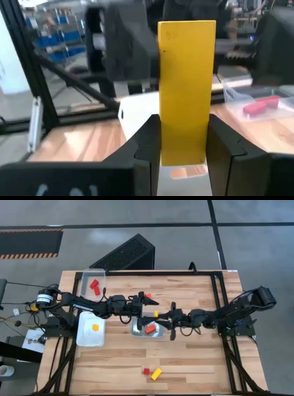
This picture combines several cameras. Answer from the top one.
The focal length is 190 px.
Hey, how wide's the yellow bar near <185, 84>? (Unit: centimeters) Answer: 2.4 centimeters
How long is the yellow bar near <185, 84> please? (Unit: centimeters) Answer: 7.1 centimeters
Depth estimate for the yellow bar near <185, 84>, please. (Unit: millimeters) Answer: 89 millimeters
